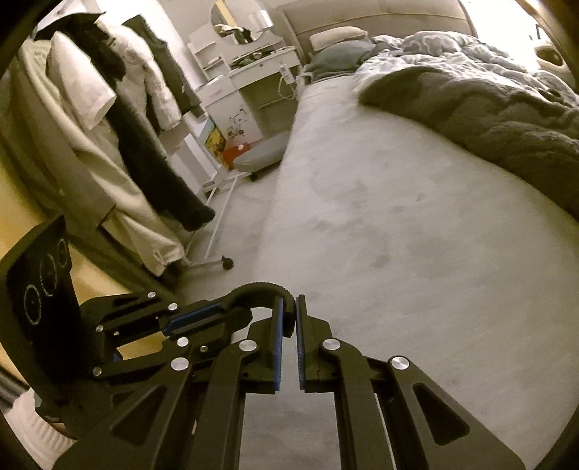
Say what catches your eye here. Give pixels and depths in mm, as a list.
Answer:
- hanging clothes [119, 119]: 408 mm

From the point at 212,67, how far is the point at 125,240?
158.4cm

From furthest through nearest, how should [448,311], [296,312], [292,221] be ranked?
[292,221] > [448,311] > [296,312]

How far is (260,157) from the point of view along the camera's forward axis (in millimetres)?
1267

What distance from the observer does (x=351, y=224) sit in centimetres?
22.3

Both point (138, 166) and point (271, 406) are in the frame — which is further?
point (138, 166)

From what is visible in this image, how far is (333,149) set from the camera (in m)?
0.343

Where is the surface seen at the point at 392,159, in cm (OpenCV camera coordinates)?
(14.2, -11.4, 26.5)

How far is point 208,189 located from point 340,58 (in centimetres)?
114.4

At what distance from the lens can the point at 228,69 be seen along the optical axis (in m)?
1.298

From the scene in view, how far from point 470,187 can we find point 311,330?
0.236 meters

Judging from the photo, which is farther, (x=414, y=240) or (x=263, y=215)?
(x=263, y=215)

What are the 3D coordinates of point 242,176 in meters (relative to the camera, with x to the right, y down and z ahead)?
(-0.289, -0.419, 1.319)

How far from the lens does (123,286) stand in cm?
60.7

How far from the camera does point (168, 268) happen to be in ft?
2.928

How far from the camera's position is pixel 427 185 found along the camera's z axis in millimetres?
211

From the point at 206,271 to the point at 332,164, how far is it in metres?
0.822

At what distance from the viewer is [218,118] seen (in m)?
1.428
